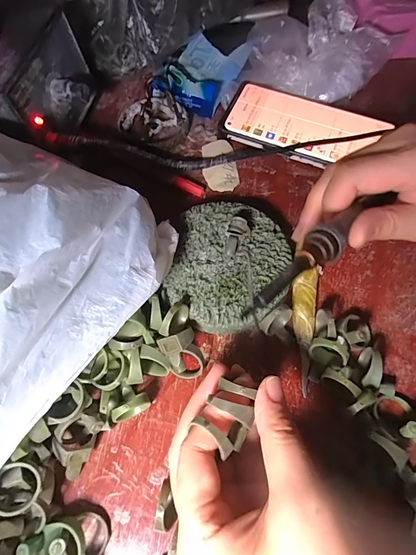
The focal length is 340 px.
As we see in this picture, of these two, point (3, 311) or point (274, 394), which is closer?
point (3, 311)

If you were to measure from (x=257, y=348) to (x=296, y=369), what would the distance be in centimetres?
3.0

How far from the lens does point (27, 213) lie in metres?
0.174

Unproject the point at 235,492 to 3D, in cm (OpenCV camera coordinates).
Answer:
(1.5, 11.4, 17.9)

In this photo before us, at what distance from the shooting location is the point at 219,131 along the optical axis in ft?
1.061

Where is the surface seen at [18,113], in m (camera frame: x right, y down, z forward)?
(-0.138, -0.119, 0.246)

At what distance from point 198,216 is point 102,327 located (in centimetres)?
12.5

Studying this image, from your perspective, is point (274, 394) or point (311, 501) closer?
point (311, 501)

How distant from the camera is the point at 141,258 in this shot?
19.9 cm

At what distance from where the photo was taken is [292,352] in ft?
0.790

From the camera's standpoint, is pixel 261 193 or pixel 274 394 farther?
pixel 261 193

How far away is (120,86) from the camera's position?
36.4cm

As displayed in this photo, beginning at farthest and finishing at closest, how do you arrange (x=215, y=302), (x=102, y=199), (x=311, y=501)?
(x=215, y=302) > (x=102, y=199) > (x=311, y=501)

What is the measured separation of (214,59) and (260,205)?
0.175 m

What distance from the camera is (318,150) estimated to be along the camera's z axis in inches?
12.20

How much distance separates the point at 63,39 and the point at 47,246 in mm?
220

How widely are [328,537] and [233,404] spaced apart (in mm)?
64

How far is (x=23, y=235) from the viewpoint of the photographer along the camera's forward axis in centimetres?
17.3

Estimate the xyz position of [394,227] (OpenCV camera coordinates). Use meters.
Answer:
(0.112, -0.030, 0.203)

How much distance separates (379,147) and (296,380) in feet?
0.530

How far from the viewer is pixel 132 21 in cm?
32.4

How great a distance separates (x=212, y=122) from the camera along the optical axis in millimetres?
344

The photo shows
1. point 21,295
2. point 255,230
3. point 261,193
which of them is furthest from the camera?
point 261,193
